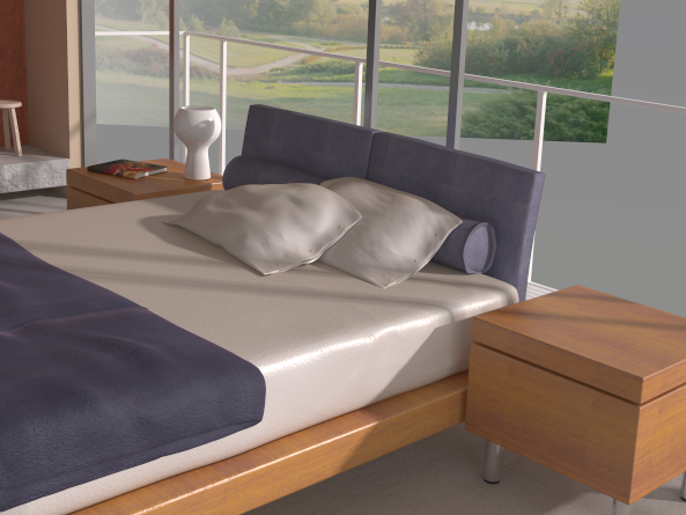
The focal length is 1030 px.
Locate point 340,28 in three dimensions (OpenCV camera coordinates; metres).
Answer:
(-0.05, -5.21, 23.19)

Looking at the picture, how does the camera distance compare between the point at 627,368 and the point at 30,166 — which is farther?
the point at 30,166

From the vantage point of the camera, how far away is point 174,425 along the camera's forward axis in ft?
8.53

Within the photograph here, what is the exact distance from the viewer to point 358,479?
337 cm

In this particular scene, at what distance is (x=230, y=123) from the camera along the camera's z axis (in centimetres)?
2372

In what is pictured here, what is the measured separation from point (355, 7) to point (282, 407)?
21.1 meters

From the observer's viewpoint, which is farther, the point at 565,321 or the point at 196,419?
the point at 565,321

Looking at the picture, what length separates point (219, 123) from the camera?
4908mm

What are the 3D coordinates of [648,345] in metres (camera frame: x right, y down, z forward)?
(0.91, 0.26, 3.02)

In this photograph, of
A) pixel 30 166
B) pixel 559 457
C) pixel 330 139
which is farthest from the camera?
pixel 30 166

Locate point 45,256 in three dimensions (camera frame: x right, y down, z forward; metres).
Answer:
(-1.03, -0.01, 3.68)

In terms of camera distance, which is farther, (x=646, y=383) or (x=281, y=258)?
(x=281, y=258)

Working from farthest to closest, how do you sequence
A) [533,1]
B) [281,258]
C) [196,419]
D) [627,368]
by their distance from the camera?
[533,1] > [281,258] > [627,368] > [196,419]

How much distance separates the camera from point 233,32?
23154mm

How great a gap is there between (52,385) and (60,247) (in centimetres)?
134

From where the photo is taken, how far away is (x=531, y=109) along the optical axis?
23868 millimetres

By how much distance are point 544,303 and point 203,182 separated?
6.95 feet

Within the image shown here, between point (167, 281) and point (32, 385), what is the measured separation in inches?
37.4

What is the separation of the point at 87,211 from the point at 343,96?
19.7 meters

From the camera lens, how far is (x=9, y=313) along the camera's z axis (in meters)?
3.02

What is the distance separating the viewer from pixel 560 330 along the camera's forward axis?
313 centimetres

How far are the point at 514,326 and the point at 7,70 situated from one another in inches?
195

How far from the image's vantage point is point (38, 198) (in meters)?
6.87
